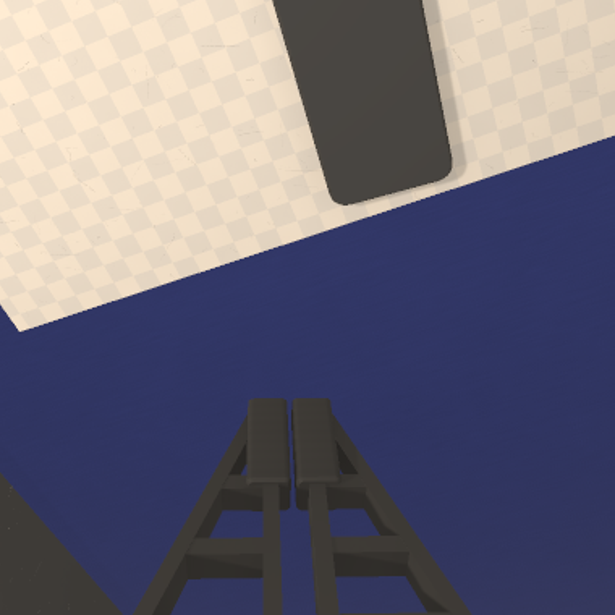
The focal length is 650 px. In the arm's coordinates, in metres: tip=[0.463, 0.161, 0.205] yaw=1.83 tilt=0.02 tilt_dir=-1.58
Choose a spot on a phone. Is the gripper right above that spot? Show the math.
Phone: pixel (361, 52)
Spot straight below the gripper: (280, 66)
Offset right in the image: about 0.043 m
Offset up in the image: about 0.009 m
Image right, in the arm's axes = (cos(yaw), sin(yaw)) = (cos(1.83), sin(1.83)) = (-0.256, 0.967)
Image up, in the arm's axes = (-sin(yaw), cos(yaw)) = (-0.967, -0.256)
Move = offset right * image right + offset up * image up = 0.043 * (-0.256, 0.967) + 0.009 * (-0.967, -0.256) = (-0.020, 0.039) m
Target = tip + move = (0.463, 0.161) + (-0.020, 0.039) = (0.443, 0.200) m
Length of the move = sqrt((-0.020)^2 + 0.039^2) = 0.044 m
Lined up (within 0.02 m)? 0.044 >= 0.02, so no
